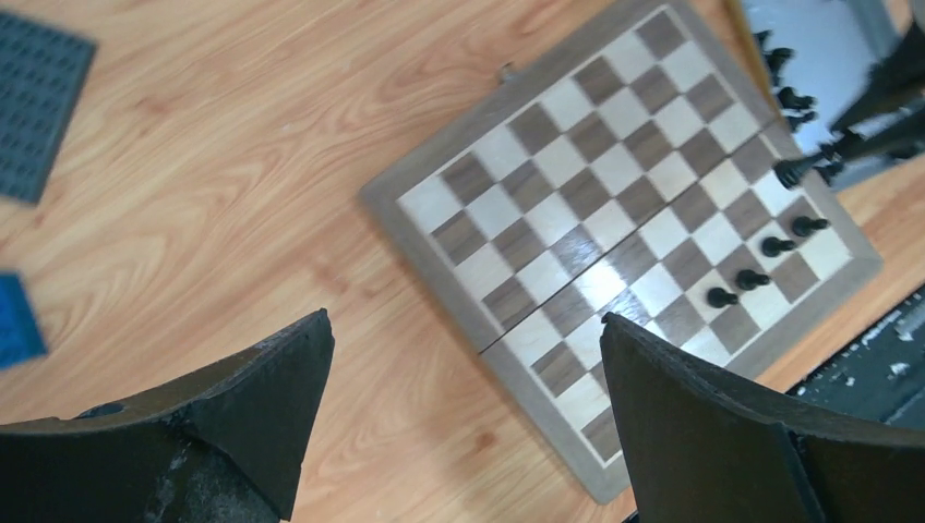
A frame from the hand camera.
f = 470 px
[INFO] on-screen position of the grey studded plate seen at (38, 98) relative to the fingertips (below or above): above
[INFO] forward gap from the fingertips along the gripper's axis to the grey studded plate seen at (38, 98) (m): 0.219
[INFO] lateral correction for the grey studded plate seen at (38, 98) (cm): left 30.5
